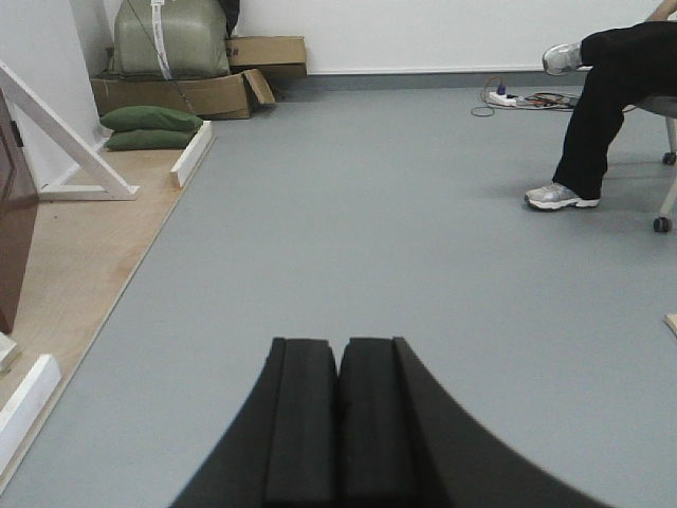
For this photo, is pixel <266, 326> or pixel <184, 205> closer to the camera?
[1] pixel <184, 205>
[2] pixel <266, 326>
2
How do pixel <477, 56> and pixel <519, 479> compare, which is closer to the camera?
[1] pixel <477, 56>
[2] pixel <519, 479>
2
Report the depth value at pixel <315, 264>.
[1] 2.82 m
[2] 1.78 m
2
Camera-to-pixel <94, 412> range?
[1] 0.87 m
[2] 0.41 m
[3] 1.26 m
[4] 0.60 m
3
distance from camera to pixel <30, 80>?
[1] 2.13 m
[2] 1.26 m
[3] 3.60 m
1
